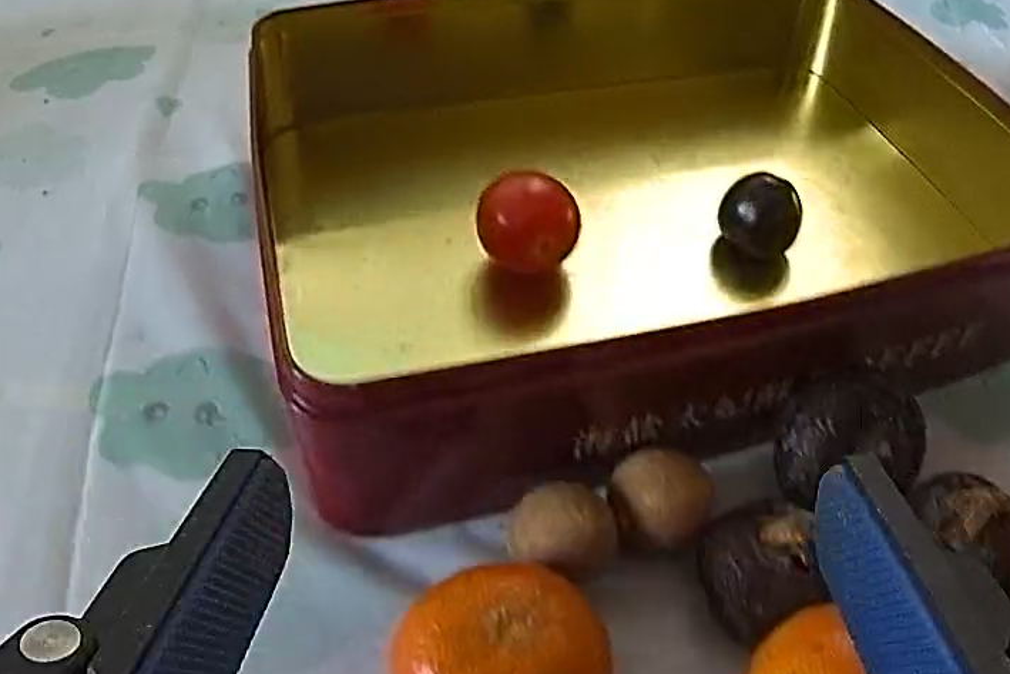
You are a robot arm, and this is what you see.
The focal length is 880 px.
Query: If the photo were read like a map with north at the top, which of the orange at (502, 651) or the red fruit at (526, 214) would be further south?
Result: the orange
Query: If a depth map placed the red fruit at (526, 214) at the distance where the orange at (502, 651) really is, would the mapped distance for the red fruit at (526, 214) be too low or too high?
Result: too low
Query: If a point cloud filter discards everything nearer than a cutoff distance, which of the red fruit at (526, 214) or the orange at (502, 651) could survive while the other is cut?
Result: the red fruit
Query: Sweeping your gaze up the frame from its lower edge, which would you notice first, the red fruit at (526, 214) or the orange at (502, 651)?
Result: the orange
